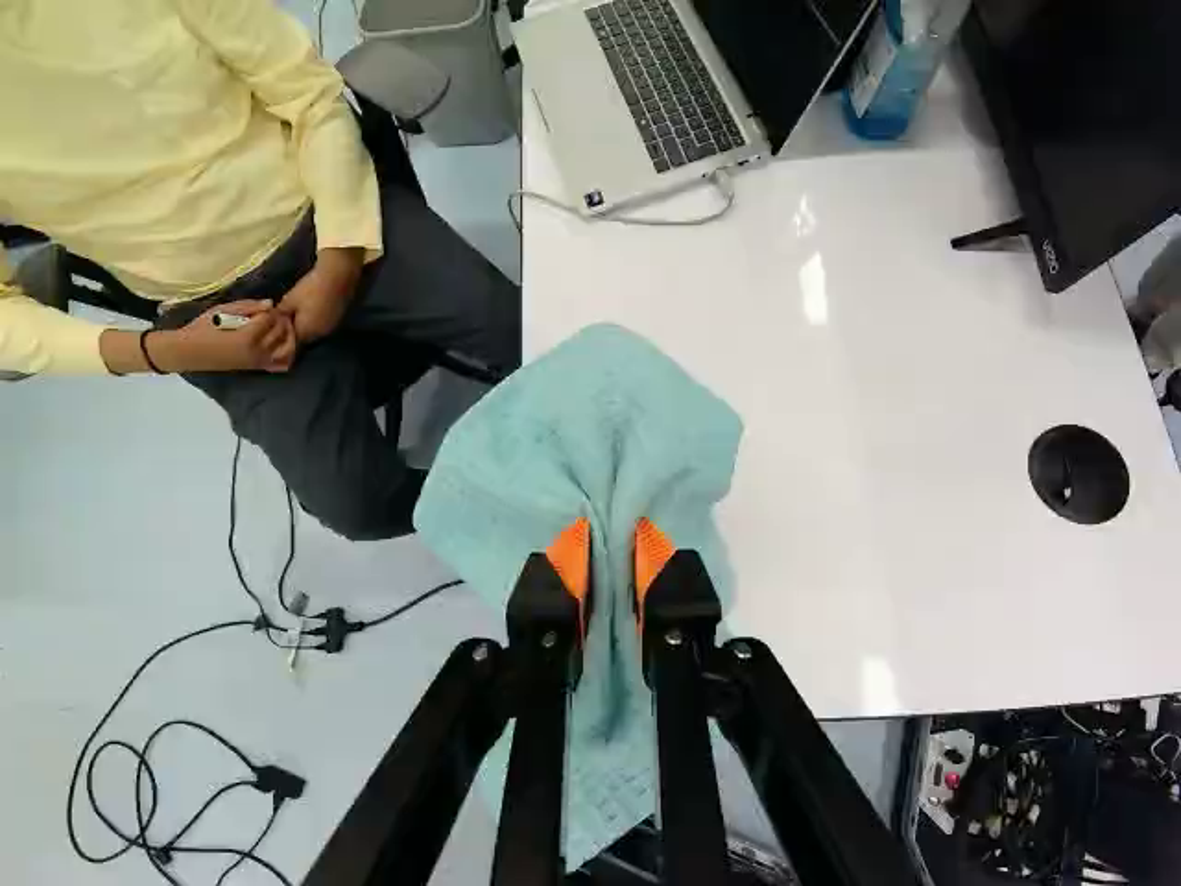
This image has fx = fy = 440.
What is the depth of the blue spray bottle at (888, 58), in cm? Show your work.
Actual size: about 7.5 cm
Endpoints: (863, 47), (932, 78)
Size in pixels = sqrt((932 - 863)^2 + (78 - 47)^2) = 76 px
Distance from the camera = focal length * actual size / size in pixels = 440 * 7.5 / 76 = 43.4 cm
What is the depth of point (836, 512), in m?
0.388
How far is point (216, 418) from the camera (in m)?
1.354
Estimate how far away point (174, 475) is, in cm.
132.4
